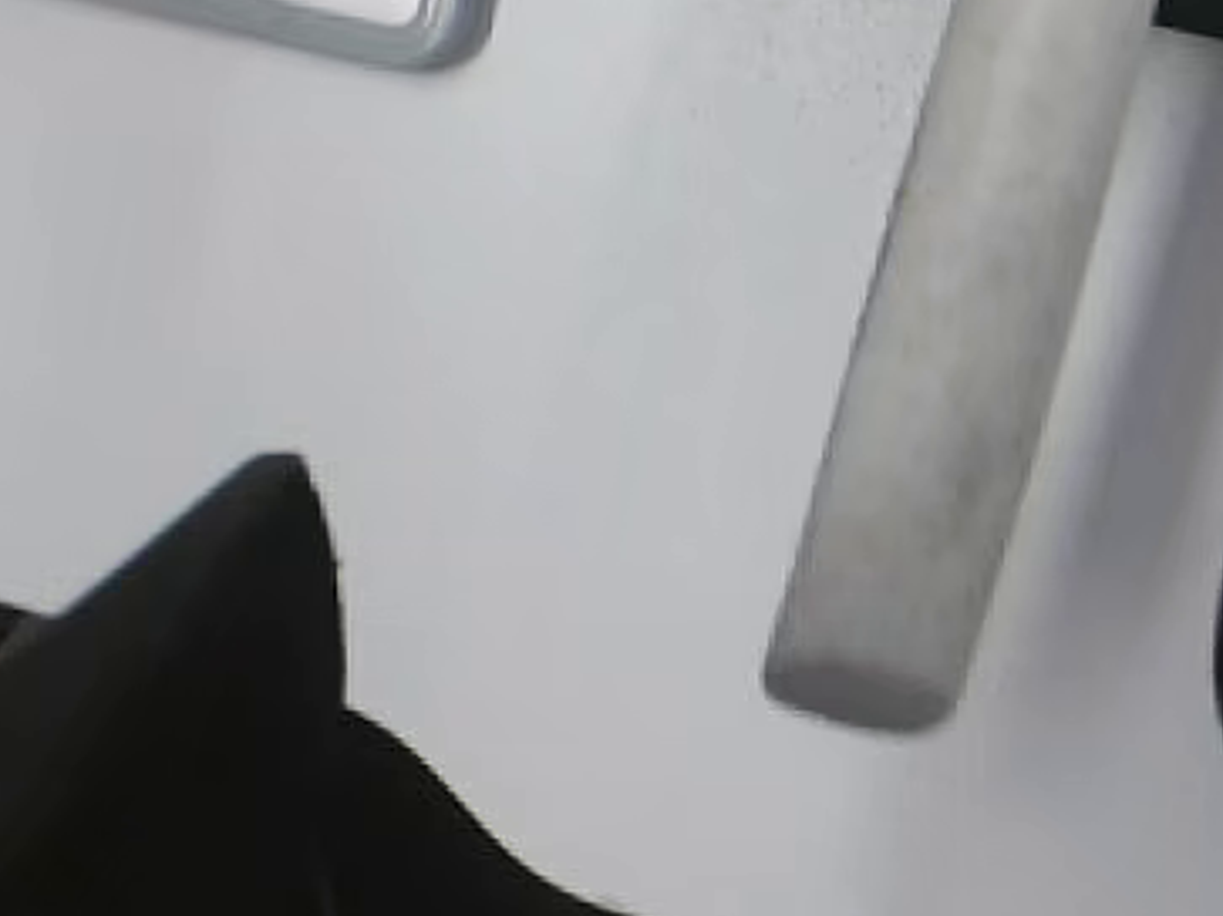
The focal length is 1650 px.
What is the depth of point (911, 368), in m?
0.144
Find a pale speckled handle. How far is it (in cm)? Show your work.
Location: (965, 331)
Edges: (935, 73), (1120, 126)
Apparent size = sqrt((1120 - 935)^2 + (126 - 73)^2) = 192 px
Actual size ≈ 1.7 cm
Depth = focal length * actual size / apparent size = 1650 * 1.7 / 192 = 14.6 cm
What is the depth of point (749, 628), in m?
0.303
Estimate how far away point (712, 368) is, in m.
0.297
